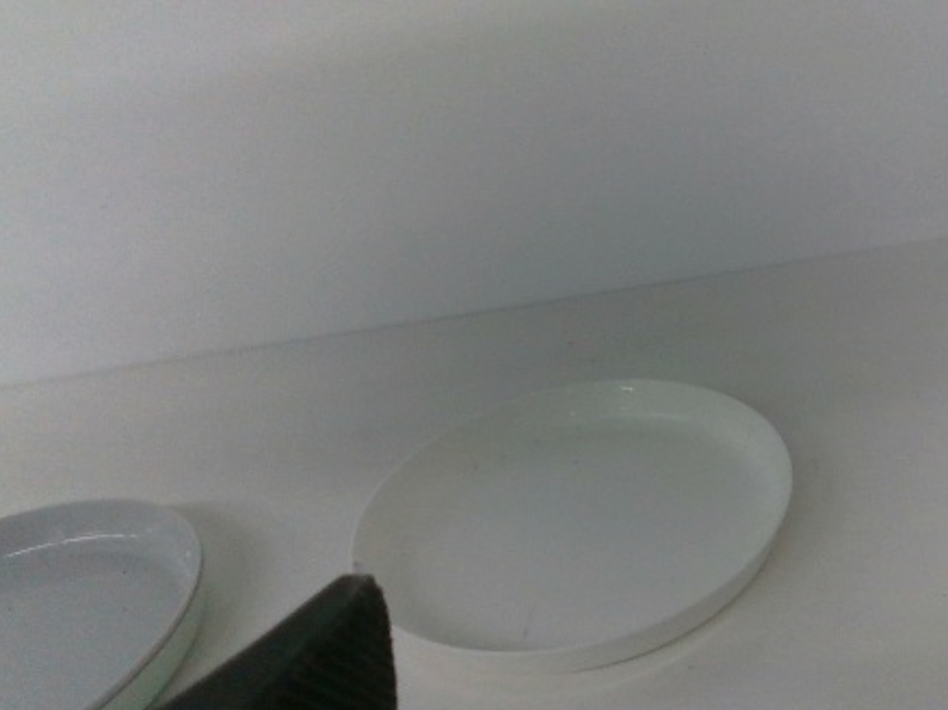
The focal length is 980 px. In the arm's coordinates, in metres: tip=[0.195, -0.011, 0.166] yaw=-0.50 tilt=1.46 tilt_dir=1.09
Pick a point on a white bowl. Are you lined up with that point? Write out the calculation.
White bowl: pixel (572, 520)
Going straight down, the gripper lands: below the picture
Offset right in the picture: about -0.057 m
Offset up in the picture: about 0.257 m
Picture right, in the arm's axes = (cos(yaw), sin(yaw)) = (cos(-0.50), sin(-0.50)) = (0.878, -0.479)
Picture up, in the arm's axes = (-sin(yaw), cos(yaw)) = (0.479, 0.878)
Move = offset right * picture right + offset up * picture up = -0.057 * (0.878, -0.479) + 0.257 * (0.479, 0.878) = (0.073, 0.253) m
Goal = tip + move = (0.195, -0.011) + (0.073, 0.253) = (0.268, 0.242) m
Distance to move = sqrt(0.073^2 + 0.253^2) = 0.263 m
Lined up (within 0.02 m)? 0.263 >= 0.02, so no
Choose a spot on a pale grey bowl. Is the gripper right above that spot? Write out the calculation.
Pale grey bowl: pixel (53, 585)
Going straight down, the gripper lands: below the picture
Offset right in the picture: about -0.295 m
Offset up in the picture: about 0.261 m
Picture right, in the arm's axes = (cos(yaw), sin(yaw)) = (cos(-0.50), sin(-0.50)) = (0.878, -0.479)
Picture up, in the arm's axes = (-sin(yaw), cos(yaw)) = (0.479, 0.878)
Move = offset right * picture right + offset up * picture up = -0.295 * (0.878, -0.479) + 0.261 * (0.479, 0.878) = (-0.134, 0.370) m
Goal = tip + move = (0.195, -0.011) + (-0.134, 0.370) = (0.061, 0.359) m
Distance to move = sqrt((-0.134)^2 + 0.370^2) = 0.394 m
Lined up (within 0.02 m)? 0.394 >= 0.02, so no
